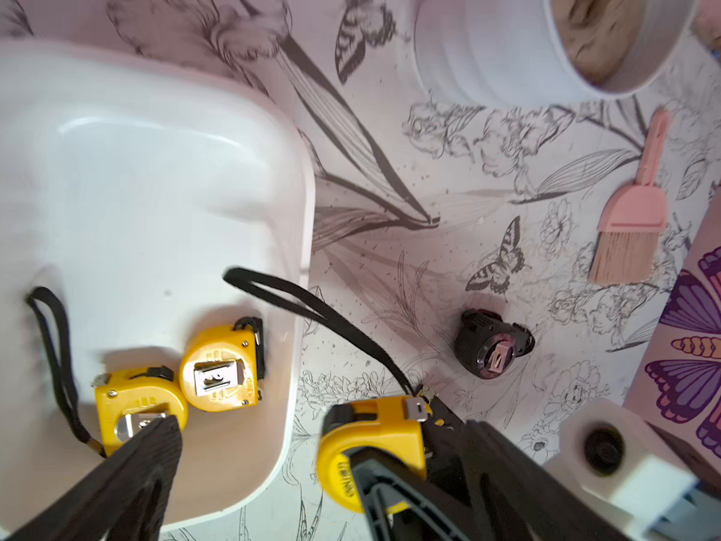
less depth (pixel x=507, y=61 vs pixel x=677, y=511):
Pixel x=677, y=511.
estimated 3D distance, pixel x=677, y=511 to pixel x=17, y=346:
12.7 inches.
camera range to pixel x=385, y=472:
5.8 inches.
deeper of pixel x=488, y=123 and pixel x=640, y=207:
Pixel x=640, y=207.
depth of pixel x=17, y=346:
6.2 inches.
